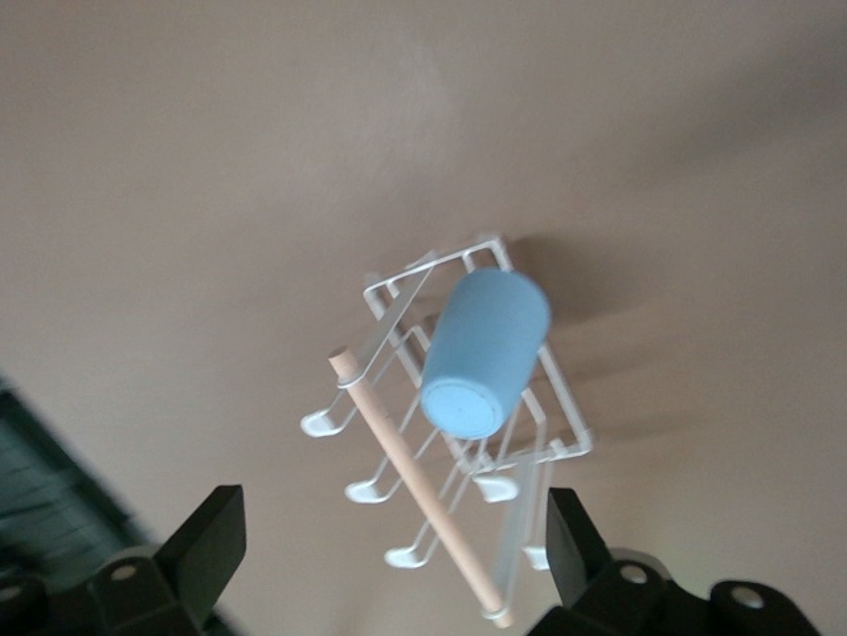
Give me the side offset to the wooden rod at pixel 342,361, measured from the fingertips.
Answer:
left by 40 millimeters
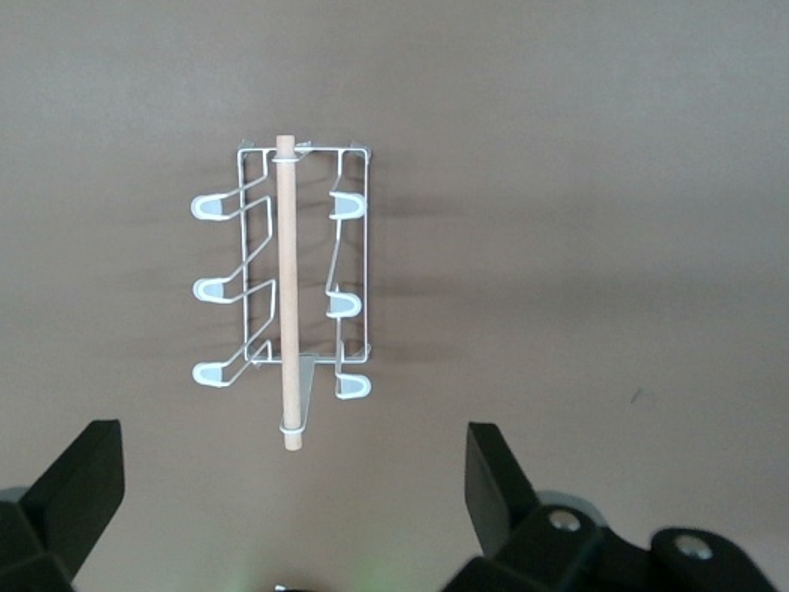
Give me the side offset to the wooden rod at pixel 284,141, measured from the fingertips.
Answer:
left by 24 millimeters
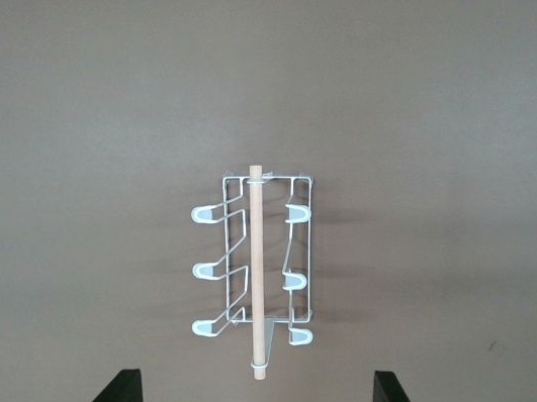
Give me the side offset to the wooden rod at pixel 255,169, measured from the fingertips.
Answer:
left by 19 millimeters
